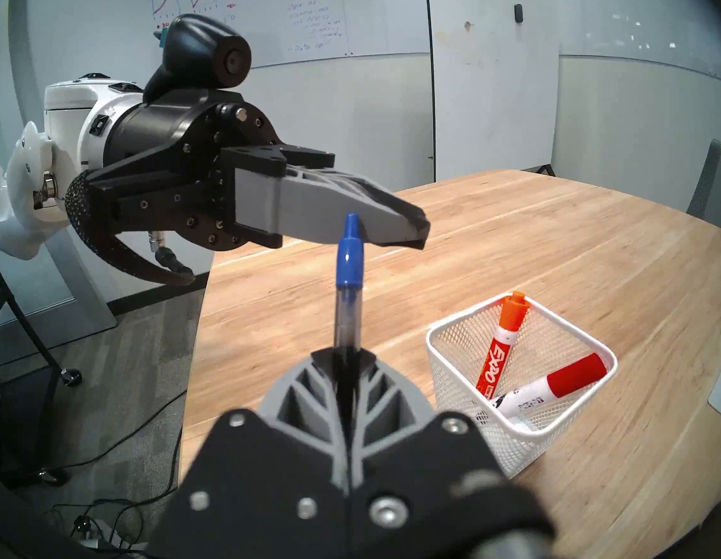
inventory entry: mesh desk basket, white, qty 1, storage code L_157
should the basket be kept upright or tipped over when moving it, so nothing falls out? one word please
upright
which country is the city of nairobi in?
nairobi is in kenya.
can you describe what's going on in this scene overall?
a gripper in the foreground is holding a pen upright over a wooden table, while another robot arm reaches in from the left with its gripper near the pen's tip. a white mesh basket with two markers sits on the table, and there are whiteboards on the walls behind.
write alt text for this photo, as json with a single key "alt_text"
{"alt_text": "two robot grippers at a wooden table, one holding a blue-capped pen, beside a white mesh basket of markers"}
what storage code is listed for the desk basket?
it's L_157
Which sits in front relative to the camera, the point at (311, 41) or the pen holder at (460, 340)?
pen holder at (460, 340)
